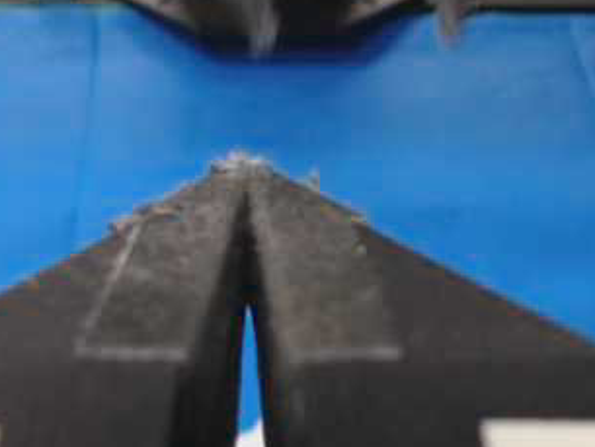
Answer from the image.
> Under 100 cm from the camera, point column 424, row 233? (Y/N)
Y.
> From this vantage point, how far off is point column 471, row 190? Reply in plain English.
The depth of point column 471, row 190 is 64.6 cm.
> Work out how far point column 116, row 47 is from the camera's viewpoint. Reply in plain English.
The camera sees point column 116, row 47 at a depth of 75.5 cm.
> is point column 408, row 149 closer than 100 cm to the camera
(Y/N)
Y.
